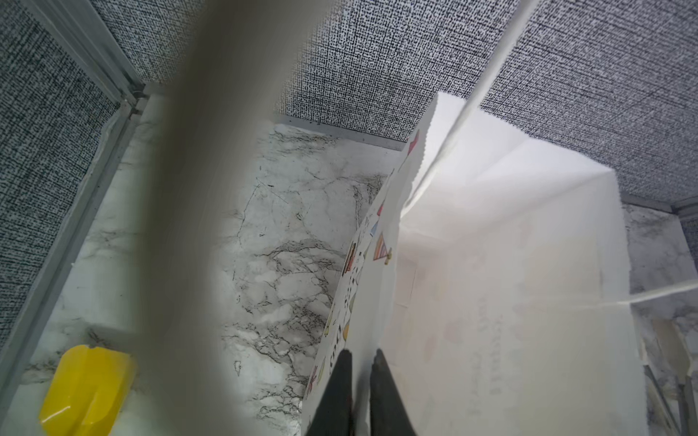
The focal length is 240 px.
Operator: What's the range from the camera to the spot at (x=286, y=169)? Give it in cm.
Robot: 38.7 centimeters.
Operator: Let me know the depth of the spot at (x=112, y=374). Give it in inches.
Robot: 10.0 inches.
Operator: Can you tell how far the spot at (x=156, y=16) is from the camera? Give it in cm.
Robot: 31.5 centimeters.
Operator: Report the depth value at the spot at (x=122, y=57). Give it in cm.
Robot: 35.8 centimeters.
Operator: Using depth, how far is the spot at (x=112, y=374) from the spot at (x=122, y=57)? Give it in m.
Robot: 0.402 meters.
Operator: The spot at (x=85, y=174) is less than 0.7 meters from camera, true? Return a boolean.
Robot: True
